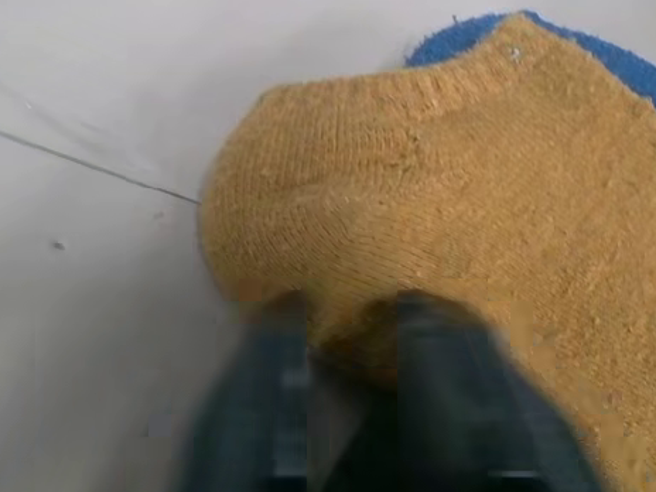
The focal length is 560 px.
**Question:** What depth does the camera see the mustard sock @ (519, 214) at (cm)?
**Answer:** 10.9

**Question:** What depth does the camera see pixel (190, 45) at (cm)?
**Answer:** 15.2

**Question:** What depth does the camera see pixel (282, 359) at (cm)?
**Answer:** 7.2

